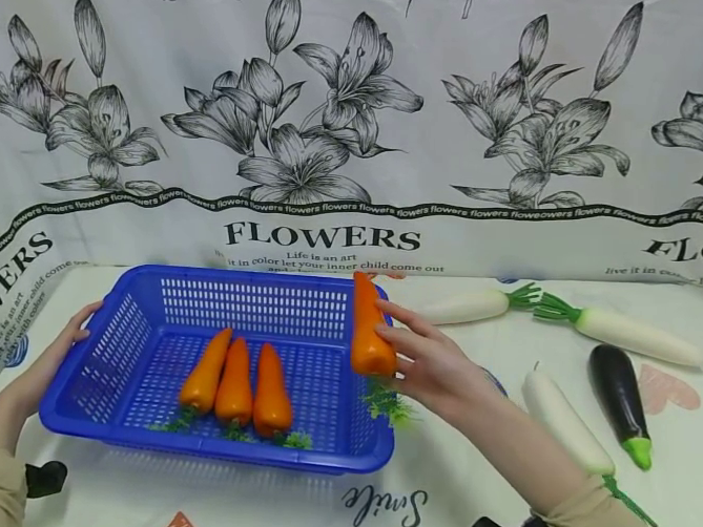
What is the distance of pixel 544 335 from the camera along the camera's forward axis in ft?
2.38

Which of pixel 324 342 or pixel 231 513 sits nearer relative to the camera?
pixel 231 513

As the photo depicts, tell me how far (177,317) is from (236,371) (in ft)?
0.46

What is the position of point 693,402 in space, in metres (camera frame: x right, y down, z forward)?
(0.394, 0.180, 0.670)

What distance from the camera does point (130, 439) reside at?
43.5cm

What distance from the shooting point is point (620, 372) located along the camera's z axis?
654mm

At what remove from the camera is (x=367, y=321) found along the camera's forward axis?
1.620 ft

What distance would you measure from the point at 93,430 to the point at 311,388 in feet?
0.86

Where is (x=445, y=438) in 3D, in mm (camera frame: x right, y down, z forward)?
(99, 211, 572)

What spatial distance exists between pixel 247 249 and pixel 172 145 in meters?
0.22

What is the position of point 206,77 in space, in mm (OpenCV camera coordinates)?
(-175, -251, 569)

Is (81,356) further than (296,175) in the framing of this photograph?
No

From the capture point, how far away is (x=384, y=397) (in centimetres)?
42.1

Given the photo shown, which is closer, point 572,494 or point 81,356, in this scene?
point 572,494

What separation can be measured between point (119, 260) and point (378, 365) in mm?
526

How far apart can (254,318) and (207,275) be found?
9.7cm

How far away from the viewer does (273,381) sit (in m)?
0.58

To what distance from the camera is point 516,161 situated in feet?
2.22

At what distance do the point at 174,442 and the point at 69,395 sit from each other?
0.14m

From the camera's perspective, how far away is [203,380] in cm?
56.9

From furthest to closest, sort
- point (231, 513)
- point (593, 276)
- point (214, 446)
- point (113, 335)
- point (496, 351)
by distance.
1. point (593, 276)
2. point (496, 351)
3. point (113, 335)
4. point (231, 513)
5. point (214, 446)

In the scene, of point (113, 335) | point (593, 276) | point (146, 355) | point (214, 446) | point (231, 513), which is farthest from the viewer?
point (593, 276)

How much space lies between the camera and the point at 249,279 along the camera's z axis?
63.7 centimetres
